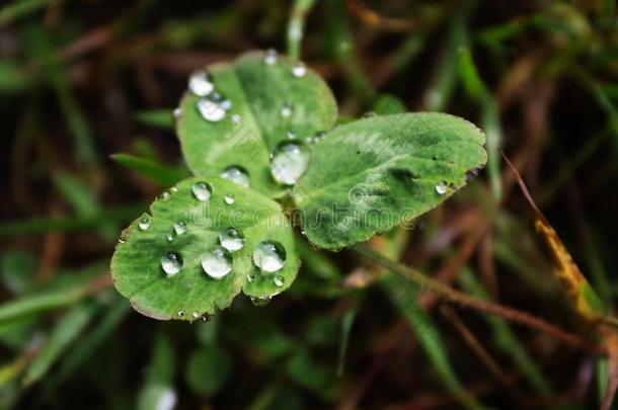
(1) Okay, and how long is the green leaflet near (384, 173), in metres?
Solution: 0.016m
(2) How far is it from the plant stem near (479, 303) over to the dry brown grass blade near (563, 262), in metres?
Solution: 0.009m
(3) how far is the green leaflet near (384, 173) from the water droplet near (289, 162) in real life
A: 0.010m B: 0.020m
Solution: A
(4) Any idea how wide the green leaflet near (384, 173) is, in metres?
Solution: 0.009m
